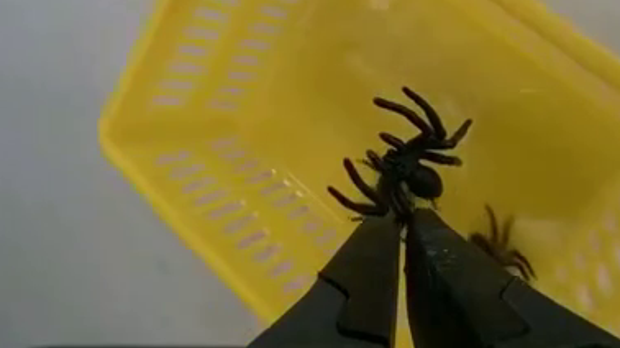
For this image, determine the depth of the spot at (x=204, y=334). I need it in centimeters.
25.2 centimeters.
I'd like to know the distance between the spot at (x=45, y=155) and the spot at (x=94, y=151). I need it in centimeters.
3.8 centimeters.
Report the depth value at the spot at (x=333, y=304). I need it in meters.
0.068 meters.
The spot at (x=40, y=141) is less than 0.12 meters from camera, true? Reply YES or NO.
NO.
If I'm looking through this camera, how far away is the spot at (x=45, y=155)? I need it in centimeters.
29.2 centimeters.
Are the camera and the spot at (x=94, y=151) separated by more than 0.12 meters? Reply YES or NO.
YES.
